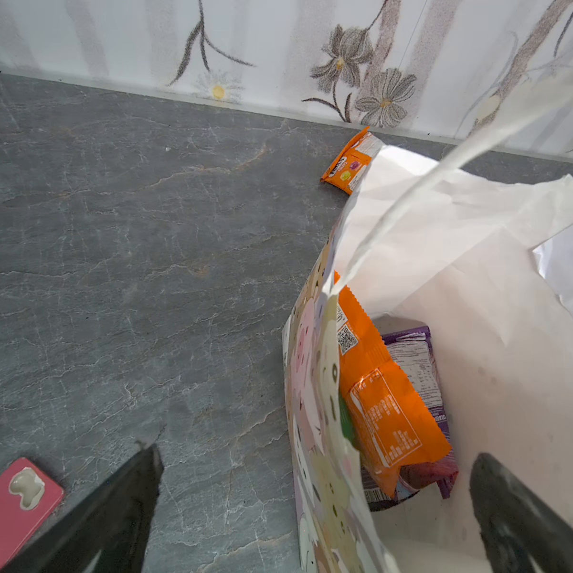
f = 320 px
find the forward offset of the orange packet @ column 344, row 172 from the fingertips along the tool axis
43.3 cm
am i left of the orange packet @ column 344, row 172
Yes
